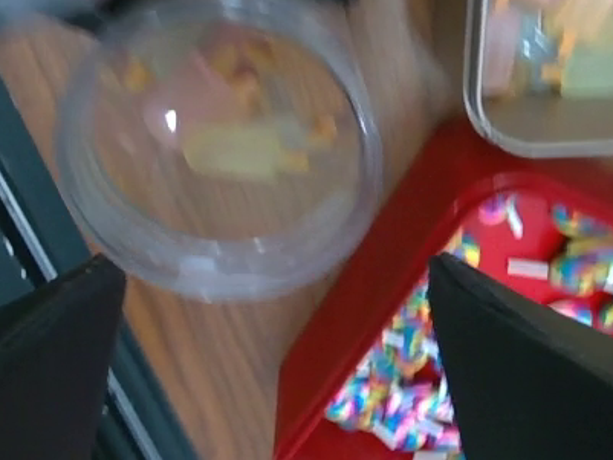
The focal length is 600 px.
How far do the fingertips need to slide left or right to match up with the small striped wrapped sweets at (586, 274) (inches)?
5.3 inches to the right, more or less.

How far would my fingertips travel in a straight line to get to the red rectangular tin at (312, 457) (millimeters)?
The gap is 184 millimeters.

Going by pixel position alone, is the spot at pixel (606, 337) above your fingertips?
No.

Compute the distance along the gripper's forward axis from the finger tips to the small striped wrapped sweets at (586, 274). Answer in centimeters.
5.6 centimeters or so.

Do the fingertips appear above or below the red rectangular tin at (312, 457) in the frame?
In the frame, the fingertips are above the red rectangular tin at (312, 457).

